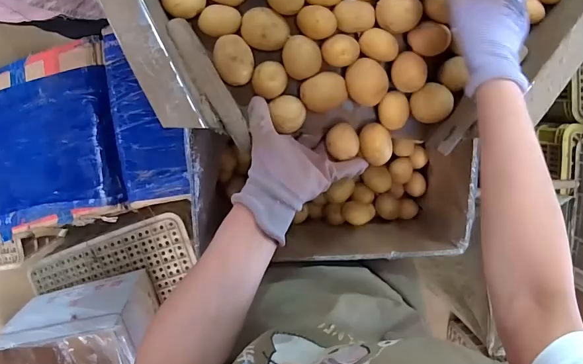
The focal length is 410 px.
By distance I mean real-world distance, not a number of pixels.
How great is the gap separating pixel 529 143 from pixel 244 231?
263 mm

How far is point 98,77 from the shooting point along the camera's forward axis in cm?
84.9

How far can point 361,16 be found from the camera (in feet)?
1.391

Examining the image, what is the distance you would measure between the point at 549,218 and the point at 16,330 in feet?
3.271

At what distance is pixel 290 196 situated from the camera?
1.319 feet

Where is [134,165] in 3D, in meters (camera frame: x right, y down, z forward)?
(-0.343, -0.045, 0.850)

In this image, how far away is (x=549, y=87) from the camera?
1.177ft

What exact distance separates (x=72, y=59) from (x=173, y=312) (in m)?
0.762

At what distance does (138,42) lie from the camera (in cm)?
33.8

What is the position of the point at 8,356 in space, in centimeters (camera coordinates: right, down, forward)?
(-73.4, 39.5, 78.4)

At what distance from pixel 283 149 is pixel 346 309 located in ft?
0.561

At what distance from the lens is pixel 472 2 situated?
30.3 centimetres

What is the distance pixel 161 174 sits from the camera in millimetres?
839

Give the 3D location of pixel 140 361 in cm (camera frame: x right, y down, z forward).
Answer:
(-13.5, 14.9, 31.3)

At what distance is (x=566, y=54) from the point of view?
0.348 m

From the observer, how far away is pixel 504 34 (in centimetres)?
29.9
